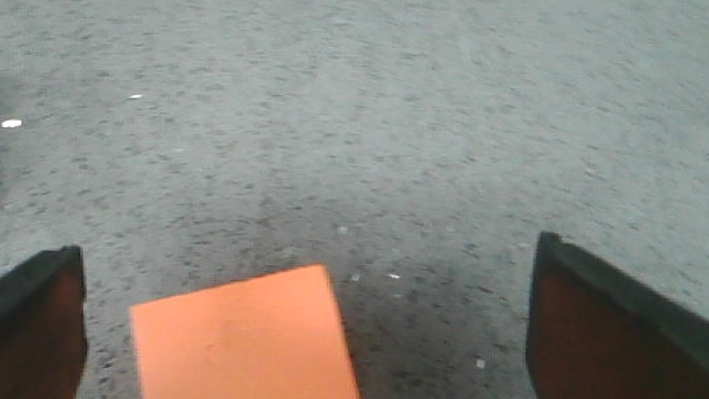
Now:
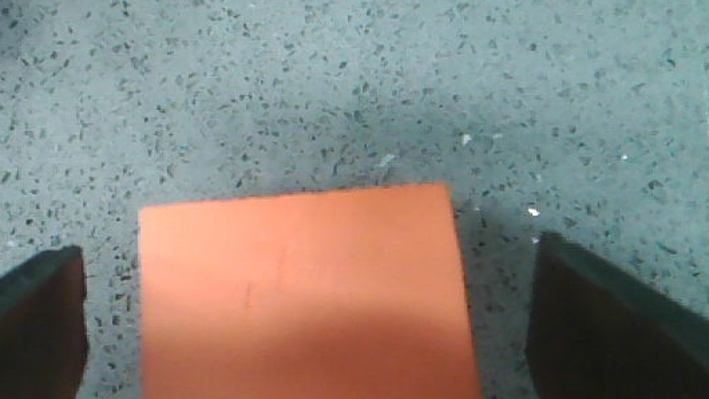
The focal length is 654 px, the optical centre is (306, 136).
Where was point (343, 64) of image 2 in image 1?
[249, 186]
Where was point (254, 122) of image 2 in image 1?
[190, 236]
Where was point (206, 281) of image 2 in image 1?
[180, 348]
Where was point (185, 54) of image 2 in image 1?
[132, 191]
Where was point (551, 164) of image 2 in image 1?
[402, 240]
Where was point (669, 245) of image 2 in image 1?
[484, 285]
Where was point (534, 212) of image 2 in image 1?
[395, 276]
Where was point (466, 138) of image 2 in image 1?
[341, 229]
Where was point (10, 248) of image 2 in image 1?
hidden
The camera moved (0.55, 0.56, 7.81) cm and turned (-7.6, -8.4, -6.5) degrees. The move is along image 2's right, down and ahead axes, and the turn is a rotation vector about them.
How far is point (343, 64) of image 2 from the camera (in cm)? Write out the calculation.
Match in image 1: (249, 186)
Lens distortion: small
With the camera's turn undone = (249, 186) rotated by (7.6, 8.4, 6.5) degrees = (345, 98)
Shift in y = 98 - 64 = 34 px
Pixels from centre = 98 - 136 = -38 px
Depth = (focal length * move down - pixels from centre * move ahead) / shift = (654 * 0.56 - (-38) * 7.81) / 34 = (366.24 - (-296.78)) / 34 = 663.02 / 34 = 19.5 cm
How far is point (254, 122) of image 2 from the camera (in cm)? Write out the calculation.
Match in image 1: (190, 236)
Lens distortion: small
With the camera's turn undone = (190, 236) rotated by (7.6, 8.4, 6.5) degrees = (282, 140)
Shift in x = 282 - 254 = 28 px
Pixels from centre = 282 - 306 = -24 px
Depth = (focal length * move right - pixels from centre * move ahead) / shift = (654 * 0.55 - (-24) * 7.81) / 28 = (359.7 - (-187.44)) / 28 = 547.14 / 28 = 19.5 cm
